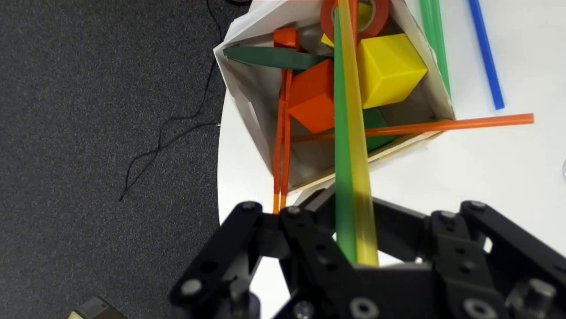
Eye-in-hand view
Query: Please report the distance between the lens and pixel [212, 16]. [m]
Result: 1.224 m
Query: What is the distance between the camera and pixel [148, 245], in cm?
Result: 151.7 cm
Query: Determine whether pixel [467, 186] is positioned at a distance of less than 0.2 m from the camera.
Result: no
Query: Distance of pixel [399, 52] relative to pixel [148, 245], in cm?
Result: 154.5 cm
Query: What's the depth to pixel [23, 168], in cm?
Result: 177.9 cm
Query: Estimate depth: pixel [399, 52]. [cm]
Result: 28.6 cm
